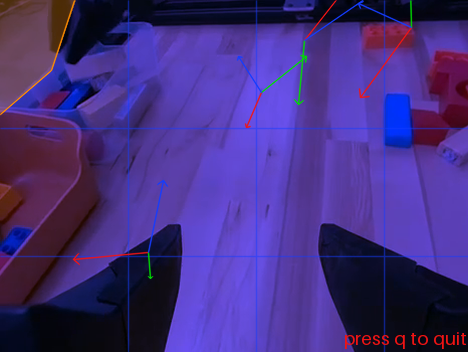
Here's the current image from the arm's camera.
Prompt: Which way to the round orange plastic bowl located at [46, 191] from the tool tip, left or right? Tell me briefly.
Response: Left, I think.

